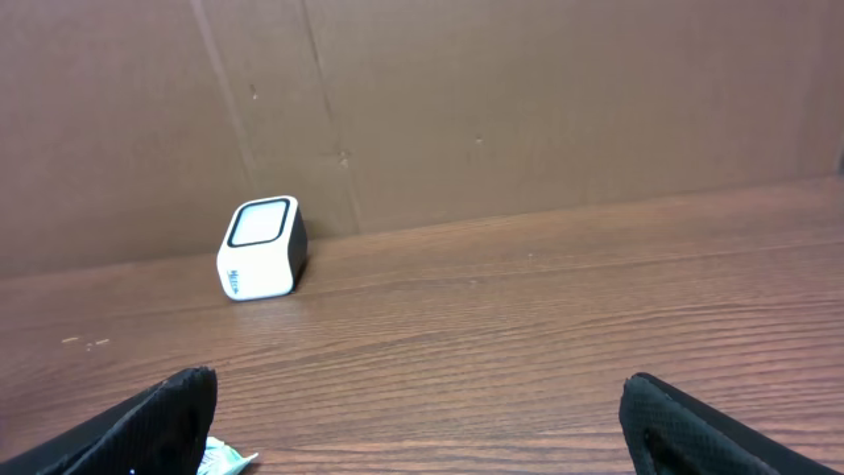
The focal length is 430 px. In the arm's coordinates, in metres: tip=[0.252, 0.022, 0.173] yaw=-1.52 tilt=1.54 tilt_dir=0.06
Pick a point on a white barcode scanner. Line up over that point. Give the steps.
White barcode scanner: pixel (261, 255)
Spot straight below the gripper: below the picture
Error right in the picture ≈ -0.214 m
Error up in the picture ≈ 0.371 m
Picture right, in the arm's axes = (cos(yaw), sin(yaw)) = (cos(-1.52), sin(-1.52)) = (0.051, -0.999)
Picture up, in the arm's axes = (-sin(yaw), cos(yaw)) = (0.999, 0.051)
Move = error right × picture right + error up × picture up = -0.214 × (0.051, -0.999) + 0.371 × (0.999, 0.051) = (0.360, 0.233) m
Target = tip + move = (0.252, 0.022) + (0.360, 0.233) = (0.612, 0.255) m
Length of the move = √(0.360² + 0.233²) = 0.429 m
Lined up already (within 0.02 m)? 0.429 ≥ 0.02, so no
